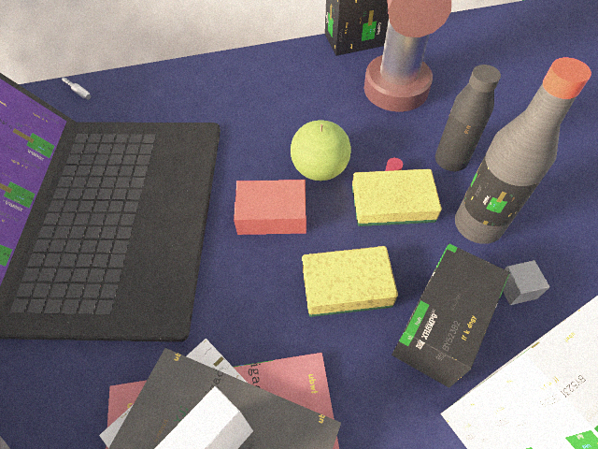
Comparing the box at pixel (451, 316) and the sponge at pixel (348, 281), the smaller distance from the camera belongs to the box.
From where the picture was taken, the laptop at pixel (99, 223) is about 55.5 cm away.
Looking at point (111, 184) and point (296, 392), what sits nearer the lens is point (296, 392).
Point (296, 413) sits 41.7 cm from the camera.
The z-distance from the camera to point (206, 375) is 43.6 cm.
